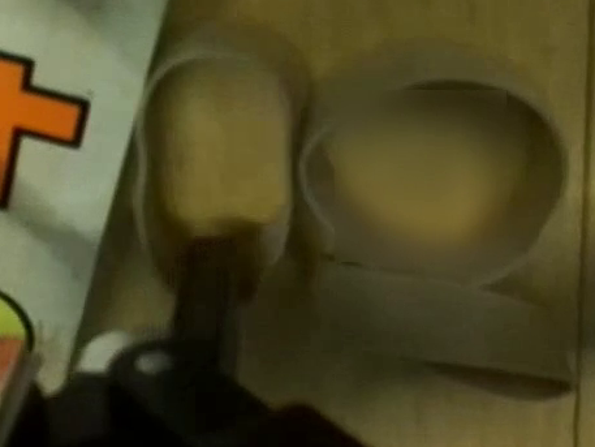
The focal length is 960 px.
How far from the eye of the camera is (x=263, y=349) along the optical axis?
0.186m

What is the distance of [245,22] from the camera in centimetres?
13.9

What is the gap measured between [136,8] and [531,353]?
0.095 metres

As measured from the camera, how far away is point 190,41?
14.0 cm

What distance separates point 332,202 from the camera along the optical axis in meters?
0.160

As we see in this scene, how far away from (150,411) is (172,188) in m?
0.060

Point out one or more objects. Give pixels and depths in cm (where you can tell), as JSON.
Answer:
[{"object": "oval tan ring", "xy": [150, 193]}, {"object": "white number board", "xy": [112, 16], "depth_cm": 12.7}, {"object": "round tan ring", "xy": [496, 69]}]

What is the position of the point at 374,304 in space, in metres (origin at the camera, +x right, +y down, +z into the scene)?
(0.013, 0.014, 0.167)

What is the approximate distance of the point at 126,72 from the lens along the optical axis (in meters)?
0.133

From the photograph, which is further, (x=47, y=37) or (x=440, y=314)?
(x=440, y=314)

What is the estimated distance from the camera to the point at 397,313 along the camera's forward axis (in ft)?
0.550

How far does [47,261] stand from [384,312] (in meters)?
0.058

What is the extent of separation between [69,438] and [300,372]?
3.30 inches

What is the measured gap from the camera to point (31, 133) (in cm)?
14.0

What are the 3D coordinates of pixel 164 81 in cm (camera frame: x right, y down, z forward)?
(-2.0, -2.2, 14.6)

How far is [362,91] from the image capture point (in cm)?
14.3

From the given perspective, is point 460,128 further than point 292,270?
No
